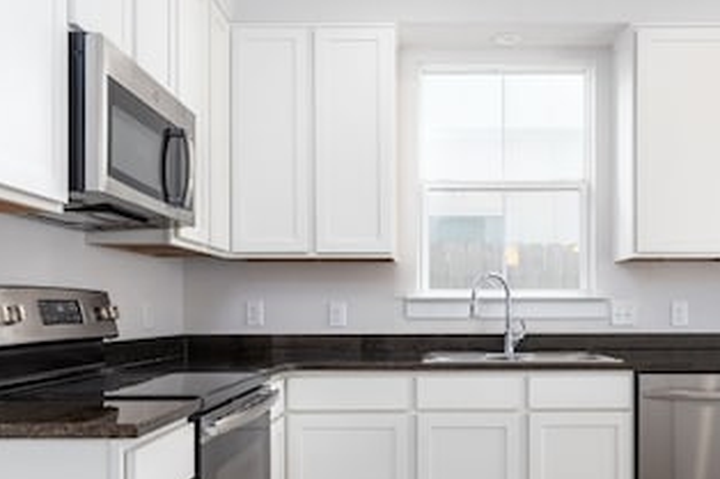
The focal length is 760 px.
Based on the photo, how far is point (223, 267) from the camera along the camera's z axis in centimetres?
387

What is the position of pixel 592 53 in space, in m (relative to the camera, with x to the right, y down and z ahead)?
(1.18, -0.94, 3.83)

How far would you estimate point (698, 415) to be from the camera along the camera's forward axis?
294cm

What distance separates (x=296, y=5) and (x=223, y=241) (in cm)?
114

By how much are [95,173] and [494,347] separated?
2212 millimetres

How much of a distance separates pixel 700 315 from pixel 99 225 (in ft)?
8.87

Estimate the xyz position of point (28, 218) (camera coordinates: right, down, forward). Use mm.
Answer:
(-982, -50, 2472)

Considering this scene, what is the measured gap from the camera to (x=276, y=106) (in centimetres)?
358

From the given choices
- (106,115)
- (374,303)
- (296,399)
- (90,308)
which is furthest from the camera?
(374,303)

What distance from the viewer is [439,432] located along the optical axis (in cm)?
310

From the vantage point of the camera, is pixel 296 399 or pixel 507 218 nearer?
pixel 296 399

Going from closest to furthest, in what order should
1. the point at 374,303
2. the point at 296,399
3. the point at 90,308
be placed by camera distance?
1. the point at 90,308
2. the point at 296,399
3. the point at 374,303

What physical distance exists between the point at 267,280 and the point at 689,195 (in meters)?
2.05

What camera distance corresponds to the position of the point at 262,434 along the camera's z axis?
8.39 ft

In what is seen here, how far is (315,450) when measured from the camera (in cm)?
315

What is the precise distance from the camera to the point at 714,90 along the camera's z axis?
10.9 ft

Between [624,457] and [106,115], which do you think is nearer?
[106,115]

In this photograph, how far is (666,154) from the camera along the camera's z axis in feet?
10.9

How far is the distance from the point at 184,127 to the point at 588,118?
6.82ft

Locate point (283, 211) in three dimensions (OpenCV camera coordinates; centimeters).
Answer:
(-33, -11, 354)

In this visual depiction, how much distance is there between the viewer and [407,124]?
391cm

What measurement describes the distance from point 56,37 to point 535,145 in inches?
97.9

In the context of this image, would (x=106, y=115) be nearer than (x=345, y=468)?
Yes
